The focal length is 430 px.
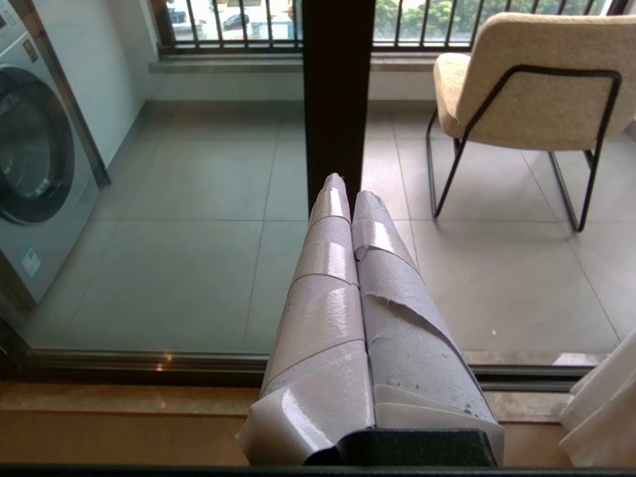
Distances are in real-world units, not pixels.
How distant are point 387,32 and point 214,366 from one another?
1.830 metres

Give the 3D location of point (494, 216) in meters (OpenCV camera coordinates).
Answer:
(0.712, -0.089, 1.748)

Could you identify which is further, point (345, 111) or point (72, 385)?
point (72, 385)

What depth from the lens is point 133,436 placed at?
3.733ft

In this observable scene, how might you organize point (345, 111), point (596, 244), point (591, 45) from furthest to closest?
point (596, 244), point (591, 45), point (345, 111)

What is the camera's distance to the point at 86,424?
1.157 metres

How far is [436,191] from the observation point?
185.3 cm

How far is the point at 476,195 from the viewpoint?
1.836m

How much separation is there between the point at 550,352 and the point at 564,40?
907 mm

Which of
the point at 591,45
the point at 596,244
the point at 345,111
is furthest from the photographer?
the point at 596,244

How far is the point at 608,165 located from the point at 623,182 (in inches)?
4.78

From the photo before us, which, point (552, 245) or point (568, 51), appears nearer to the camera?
point (568, 51)

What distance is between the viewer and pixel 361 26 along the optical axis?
526 mm

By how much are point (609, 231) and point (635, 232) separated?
0.100m

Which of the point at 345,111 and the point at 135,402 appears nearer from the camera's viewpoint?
the point at 345,111

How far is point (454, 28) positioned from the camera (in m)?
2.146

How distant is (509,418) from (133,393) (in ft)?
3.501

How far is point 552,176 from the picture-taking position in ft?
6.296

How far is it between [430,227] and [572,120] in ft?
1.985

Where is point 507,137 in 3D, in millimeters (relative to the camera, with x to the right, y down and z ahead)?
(640, -342, 1466)

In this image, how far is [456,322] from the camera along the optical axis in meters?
1.429

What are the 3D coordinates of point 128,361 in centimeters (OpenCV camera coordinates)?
(-53.4, 34.5, 118.6)

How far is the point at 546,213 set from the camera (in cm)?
175.3
